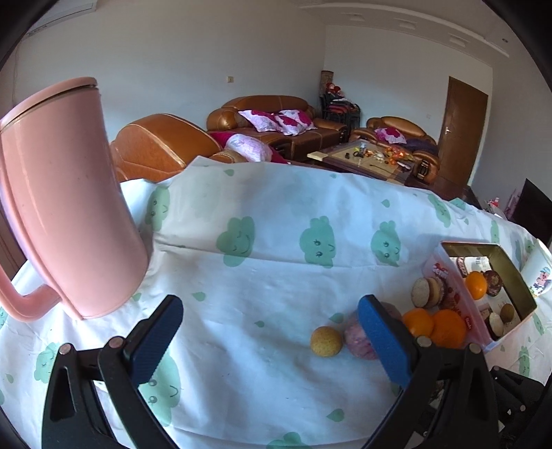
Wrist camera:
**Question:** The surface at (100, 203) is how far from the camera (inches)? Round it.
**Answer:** 5 in.

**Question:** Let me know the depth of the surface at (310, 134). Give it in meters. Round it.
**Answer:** 2.56 m.

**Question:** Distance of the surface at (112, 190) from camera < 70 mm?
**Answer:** No.

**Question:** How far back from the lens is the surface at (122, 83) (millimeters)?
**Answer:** 1242 mm.

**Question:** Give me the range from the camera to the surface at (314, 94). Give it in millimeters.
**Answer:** 3653 mm.

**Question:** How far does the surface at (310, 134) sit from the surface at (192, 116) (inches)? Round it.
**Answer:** 58 in.

